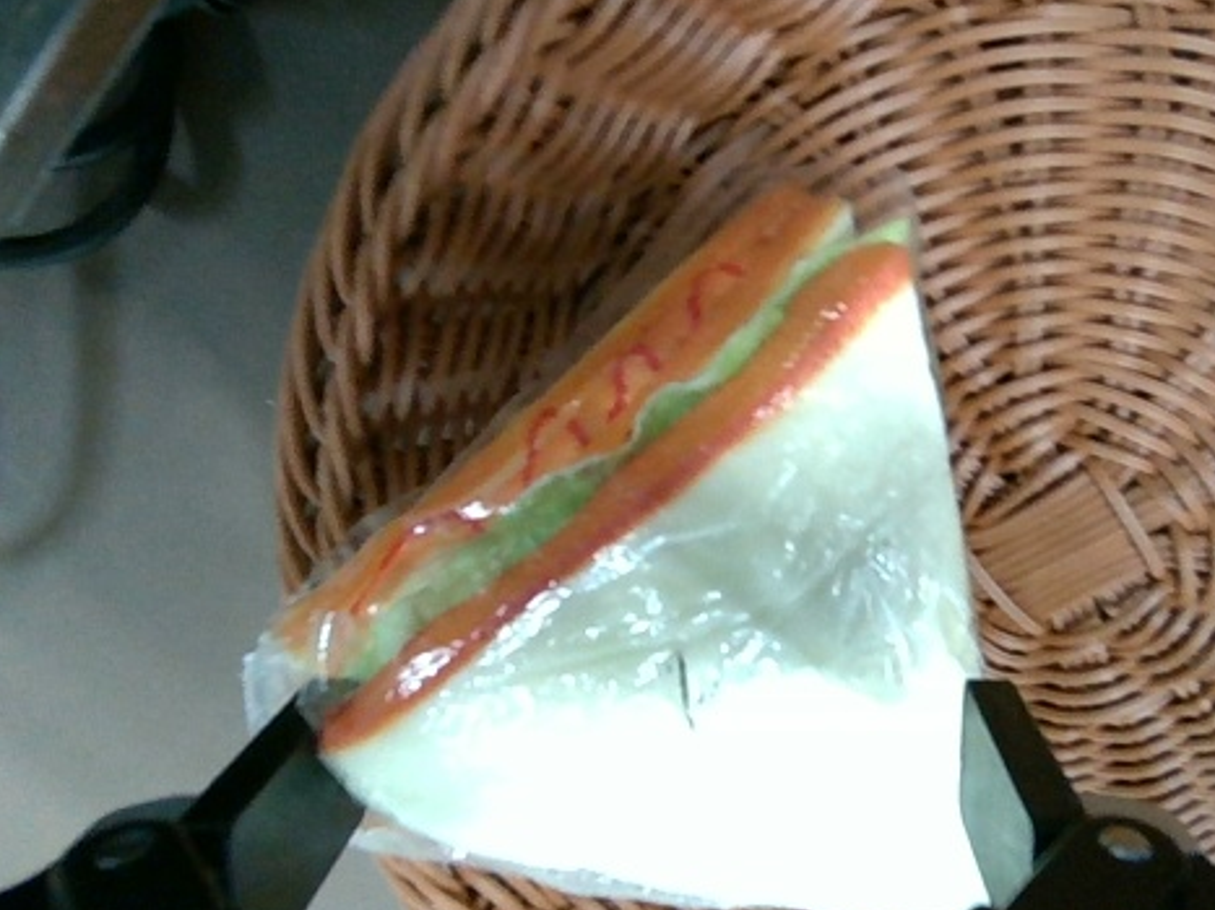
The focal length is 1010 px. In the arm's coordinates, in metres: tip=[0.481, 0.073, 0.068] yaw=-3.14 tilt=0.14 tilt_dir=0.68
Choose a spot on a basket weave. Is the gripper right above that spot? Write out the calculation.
Basket weave: at (1190, 24)
Spot straight below the gripper: (673, 698)
Offset right in the picture ≈ 0.087 m
Offset up in the picture ≈ 0.107 m
Picture right, in the arm's axes = (cos(yaw), sin(yaw)) = (cos(-3.14), sin(-3.14)) = (-1.000, -0.002)
Picture up, in the arm's axes = (-sin(yaw), cos(yaw)) = (0.002, -1.000)
Move = offset right × picture right + offset up × picture up = 0.087 × (-1.000, -0.002) + 0.107 × (0.002, -1.000) = (-0.087, -0.107) m
Target = tip + move = (0.481, 0.073) + (-0.087, -0.107) = (0.394, -0.034) m
Distance to move = √((-0.087)² + (-0.107)²) = 0.138 m
Lined up (within 0.02 m)? 0.138 ≥ 0.02, so no
